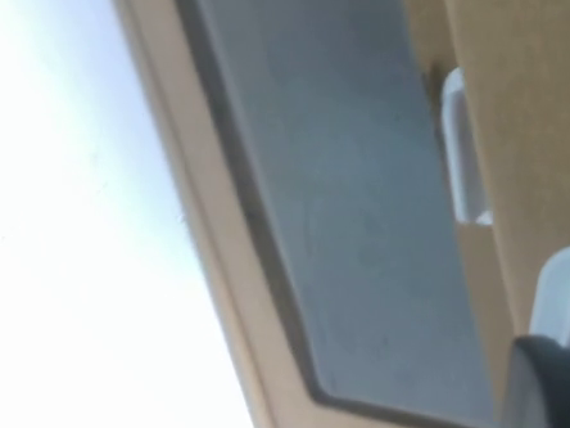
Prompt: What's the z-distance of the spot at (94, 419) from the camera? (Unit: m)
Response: Along the camera's viewing axis, the spot at (94, 419) is 0.260 m out.

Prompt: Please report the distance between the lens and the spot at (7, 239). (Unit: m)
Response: In this image, the depth of the spot at (7, 239) is roughly 0.241 m.

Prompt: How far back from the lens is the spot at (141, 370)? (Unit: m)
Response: From the viewpoint of this photo, the spot at (141, 370) is 0.274 m away.

